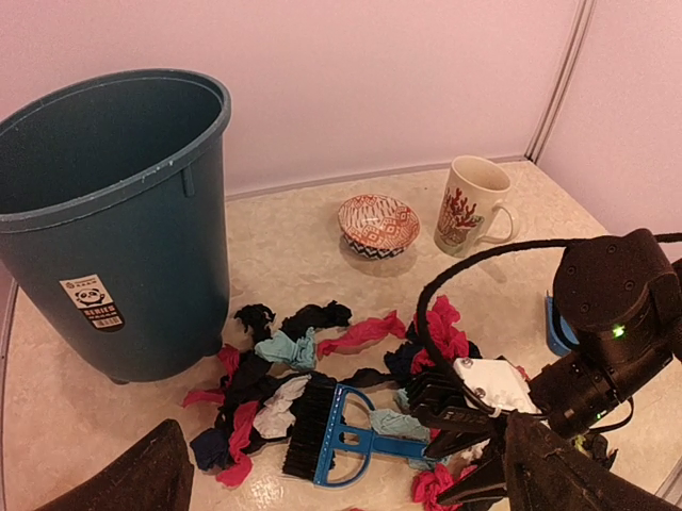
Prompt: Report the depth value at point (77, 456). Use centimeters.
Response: Roughly 29.4 cm.

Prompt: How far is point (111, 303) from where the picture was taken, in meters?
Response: Somewhere near 0.239 m.

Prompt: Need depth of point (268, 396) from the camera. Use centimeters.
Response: Depth: 37.2 cm.

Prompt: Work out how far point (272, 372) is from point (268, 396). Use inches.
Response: Just about 1.6 in.

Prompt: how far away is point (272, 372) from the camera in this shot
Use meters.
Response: Close to 0.409 m.

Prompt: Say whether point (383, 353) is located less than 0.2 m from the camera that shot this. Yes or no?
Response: No.

